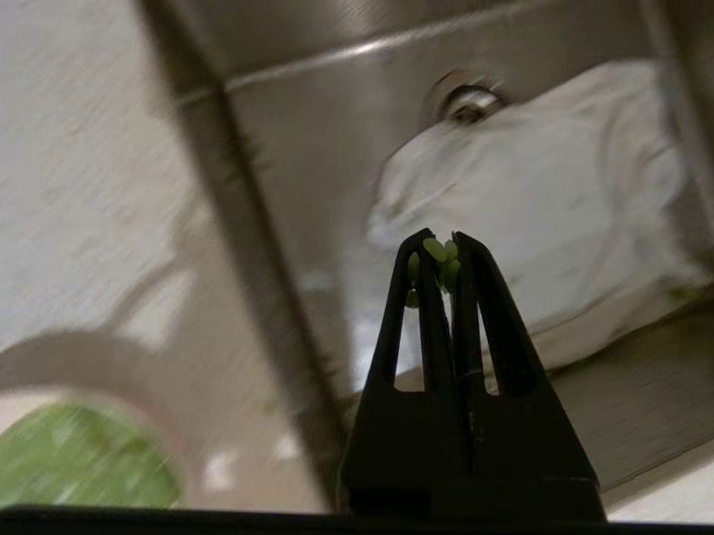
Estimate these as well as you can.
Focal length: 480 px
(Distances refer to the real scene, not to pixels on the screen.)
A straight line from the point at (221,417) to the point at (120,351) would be 6.3 cm long.
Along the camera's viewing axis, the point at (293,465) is 26.8 cm out.
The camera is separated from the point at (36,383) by 25.5 cm.
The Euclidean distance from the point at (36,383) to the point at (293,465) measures 13.8 cm.
